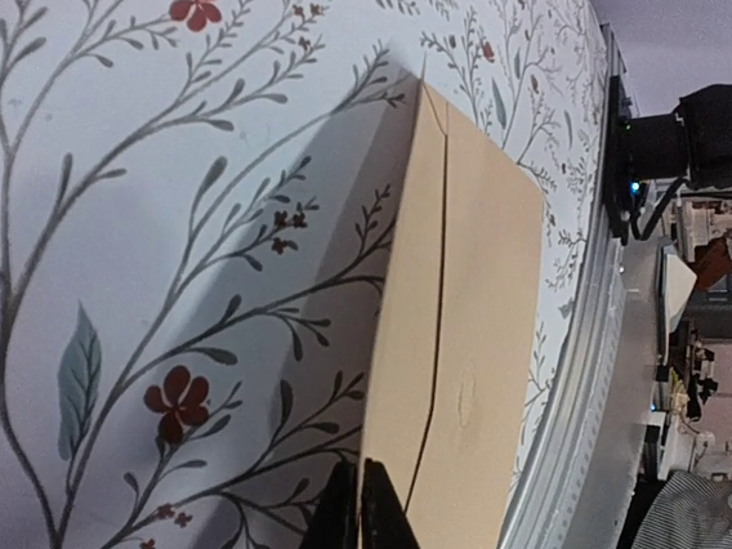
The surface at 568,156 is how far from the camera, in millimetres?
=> I'd say 259 mm.
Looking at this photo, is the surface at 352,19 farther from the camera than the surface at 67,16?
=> Yes
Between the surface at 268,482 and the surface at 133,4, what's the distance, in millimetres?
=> About 114 mm.
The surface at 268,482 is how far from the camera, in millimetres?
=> 98 mm.
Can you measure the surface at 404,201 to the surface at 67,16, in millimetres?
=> Approximately 103 mm.
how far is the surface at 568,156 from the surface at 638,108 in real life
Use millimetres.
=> Somewhere around 422 mm.
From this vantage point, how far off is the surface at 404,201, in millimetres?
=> Somewhere near 132 mm.
